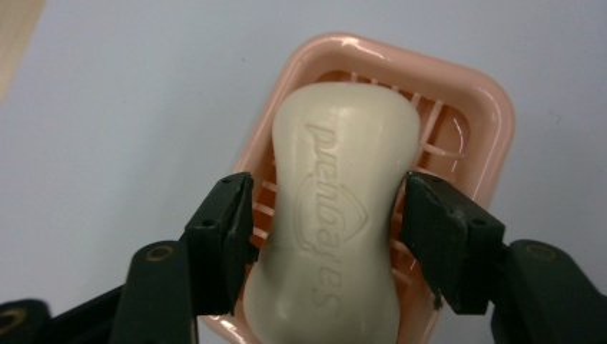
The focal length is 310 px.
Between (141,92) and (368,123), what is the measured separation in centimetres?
15.1

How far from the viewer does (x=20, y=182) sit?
189mm

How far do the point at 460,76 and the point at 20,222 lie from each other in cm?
24.4

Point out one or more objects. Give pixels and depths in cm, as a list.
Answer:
- pink dish (474, 116): 11.0 cm
- soap (337, 215): 8.2 cm

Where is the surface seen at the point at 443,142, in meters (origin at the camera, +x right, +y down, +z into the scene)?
(0.056, -0.012, 0.125)

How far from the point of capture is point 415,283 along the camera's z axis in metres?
0.10

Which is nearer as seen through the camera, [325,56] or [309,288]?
[309,288]

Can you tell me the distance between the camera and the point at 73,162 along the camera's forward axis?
182 mm

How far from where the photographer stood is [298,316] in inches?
3.18

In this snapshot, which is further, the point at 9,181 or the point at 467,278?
the point at 9,181

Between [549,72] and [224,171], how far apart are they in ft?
0.50

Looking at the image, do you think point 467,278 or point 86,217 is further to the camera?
point 86,217

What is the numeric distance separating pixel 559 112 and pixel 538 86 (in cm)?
1.3

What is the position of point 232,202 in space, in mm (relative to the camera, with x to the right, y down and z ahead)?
(-18, 8, 79)

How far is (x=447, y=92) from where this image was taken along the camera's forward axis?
0.364ft

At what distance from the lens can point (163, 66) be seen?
17.8cm

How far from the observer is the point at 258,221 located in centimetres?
11.5

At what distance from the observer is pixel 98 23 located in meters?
0.20
